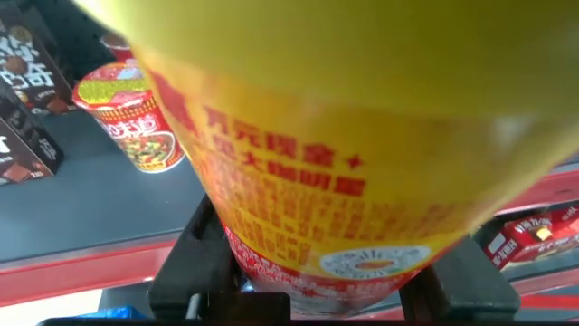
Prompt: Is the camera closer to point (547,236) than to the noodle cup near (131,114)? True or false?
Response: false

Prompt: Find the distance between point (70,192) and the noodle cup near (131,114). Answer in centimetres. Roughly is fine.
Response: 14

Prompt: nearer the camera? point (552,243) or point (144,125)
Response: point (144,125)

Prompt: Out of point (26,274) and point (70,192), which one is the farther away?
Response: point (70,192)

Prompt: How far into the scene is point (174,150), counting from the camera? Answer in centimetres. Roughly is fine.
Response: 34

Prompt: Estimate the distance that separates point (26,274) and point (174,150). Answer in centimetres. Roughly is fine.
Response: 18

